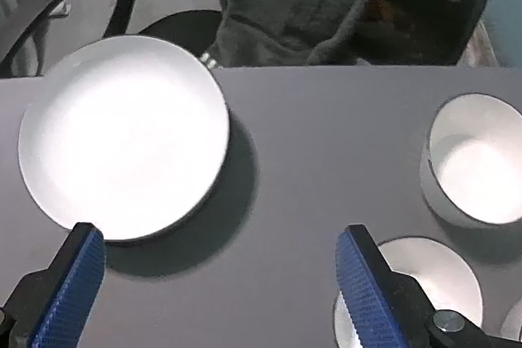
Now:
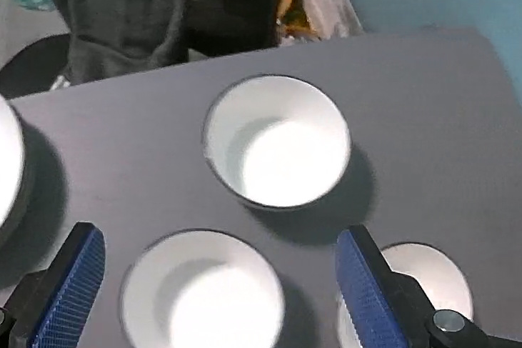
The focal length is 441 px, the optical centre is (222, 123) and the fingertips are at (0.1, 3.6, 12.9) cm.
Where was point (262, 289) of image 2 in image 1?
[459, 301]
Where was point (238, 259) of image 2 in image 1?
[429, 270]
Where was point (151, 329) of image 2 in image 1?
[346, 330]
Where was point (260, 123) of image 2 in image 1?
[456, 138]
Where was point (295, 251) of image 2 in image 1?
[480, 268]
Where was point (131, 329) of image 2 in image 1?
[338, 331]
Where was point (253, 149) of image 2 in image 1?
[449, 163]
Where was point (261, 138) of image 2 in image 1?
[457, 154]
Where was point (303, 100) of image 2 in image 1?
[509, 123]
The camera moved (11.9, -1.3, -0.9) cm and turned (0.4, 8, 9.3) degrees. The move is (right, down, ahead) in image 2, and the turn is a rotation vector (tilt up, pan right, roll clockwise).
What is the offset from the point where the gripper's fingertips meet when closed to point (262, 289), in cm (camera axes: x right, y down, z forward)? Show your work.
Match in image 1: (459, 301)
Lens distortion: too large to triangulate
Depth by eye ≈ 29.2 cm
Right of the camera ≈ 2.8 cm
Down from the camera ≈ 11.6 cm
From the fingertips = (right, down, depth) - fingertips = (2.8, 11.6, 29.2) - (0.1, 3.6, 12.9) = (2.7, 8.0, 16.3) cm
Would the fingertips close on that exact spot? no
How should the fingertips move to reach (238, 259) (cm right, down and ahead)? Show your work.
Match in image 1: (429, 270)
Lens distortion: too large to triangulate
Depth by eye ≈ 29.8 cm
Right of the camera ≈ 1.1 cm
Down from the camera ≈ 9.5 cm
From the fingertips = (right, down, depth) - fingertips = (1.1, 9.5, 29.8) - (0.1, 3.6, 12.9) = (1.0, 5.9, 16.9) cm
Would the fingertips close on that exact spot? no
